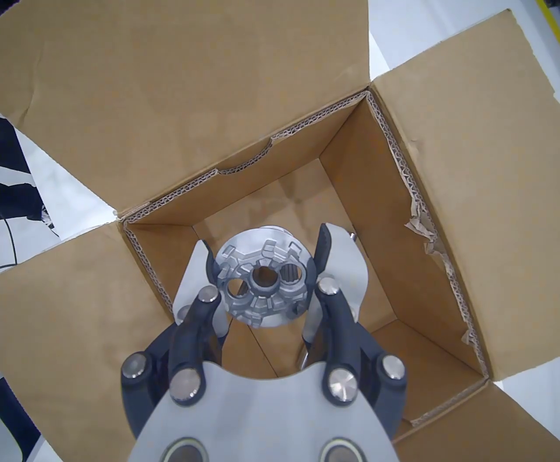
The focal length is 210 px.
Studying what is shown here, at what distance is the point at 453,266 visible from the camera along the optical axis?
0.177m

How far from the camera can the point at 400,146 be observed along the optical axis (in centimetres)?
17.1

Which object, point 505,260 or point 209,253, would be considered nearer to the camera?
point 209,253

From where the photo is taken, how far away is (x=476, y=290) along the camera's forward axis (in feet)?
0.566

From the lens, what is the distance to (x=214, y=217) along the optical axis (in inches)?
12.48

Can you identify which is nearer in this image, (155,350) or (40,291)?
(155,350)

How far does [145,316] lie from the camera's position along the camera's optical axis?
0.156 meters

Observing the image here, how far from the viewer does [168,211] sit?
0.644 feet

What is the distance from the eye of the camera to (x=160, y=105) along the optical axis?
4.95 inches

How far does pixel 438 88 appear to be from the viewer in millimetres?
155

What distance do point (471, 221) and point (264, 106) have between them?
7.39 inches

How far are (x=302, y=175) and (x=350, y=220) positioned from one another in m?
0.101

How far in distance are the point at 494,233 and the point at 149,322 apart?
28.2 centimetres

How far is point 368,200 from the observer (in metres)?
0.251

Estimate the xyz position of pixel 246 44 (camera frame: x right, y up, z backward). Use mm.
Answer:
(-16, 110, -118)

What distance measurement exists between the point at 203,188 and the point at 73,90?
10.2cm

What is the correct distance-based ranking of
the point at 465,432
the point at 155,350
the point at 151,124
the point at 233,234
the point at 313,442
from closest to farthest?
the point at 313,442
the point at 155,350
the point at 151,124
the point at 465,432
the point at 233,234

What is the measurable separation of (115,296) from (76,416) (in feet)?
0.272

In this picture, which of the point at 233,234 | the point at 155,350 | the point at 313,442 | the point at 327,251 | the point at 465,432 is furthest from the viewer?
the point at 233,234

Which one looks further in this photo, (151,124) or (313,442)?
(151,124)

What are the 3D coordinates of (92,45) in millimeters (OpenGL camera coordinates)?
(-92, 96, -97)

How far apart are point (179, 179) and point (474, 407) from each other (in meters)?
0.334

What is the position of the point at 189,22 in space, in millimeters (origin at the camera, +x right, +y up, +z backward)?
(-44, 111, -103)
